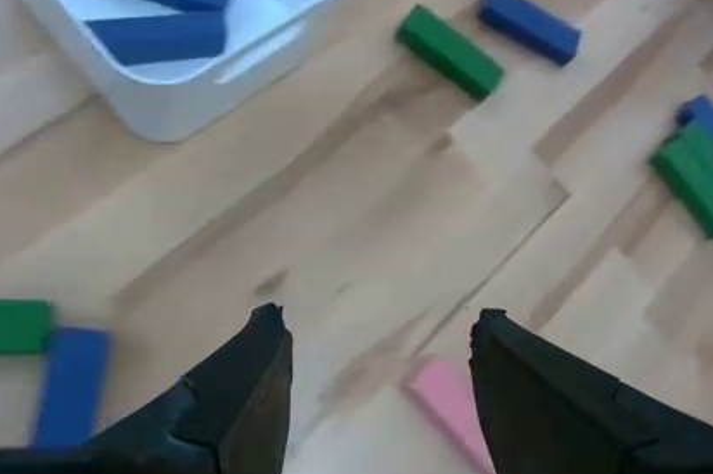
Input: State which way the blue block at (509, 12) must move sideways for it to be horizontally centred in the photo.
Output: left
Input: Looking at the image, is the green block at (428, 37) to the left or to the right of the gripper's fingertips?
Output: right
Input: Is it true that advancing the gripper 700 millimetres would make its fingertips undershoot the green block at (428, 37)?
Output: No
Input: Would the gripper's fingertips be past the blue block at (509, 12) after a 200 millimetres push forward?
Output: No
